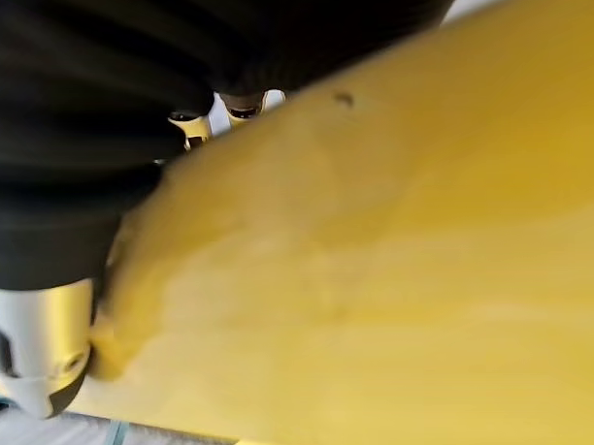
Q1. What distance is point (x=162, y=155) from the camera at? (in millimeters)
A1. Approximately 61 mm

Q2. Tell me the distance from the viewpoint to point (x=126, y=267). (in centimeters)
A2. Approximately 7.2 cm

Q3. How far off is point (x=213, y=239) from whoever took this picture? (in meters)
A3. Approximately 0.062 m

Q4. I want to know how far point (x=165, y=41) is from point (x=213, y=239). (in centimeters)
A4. Approximately 3.5 cm

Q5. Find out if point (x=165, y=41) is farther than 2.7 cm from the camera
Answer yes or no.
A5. Yes

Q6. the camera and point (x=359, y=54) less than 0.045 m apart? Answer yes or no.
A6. No

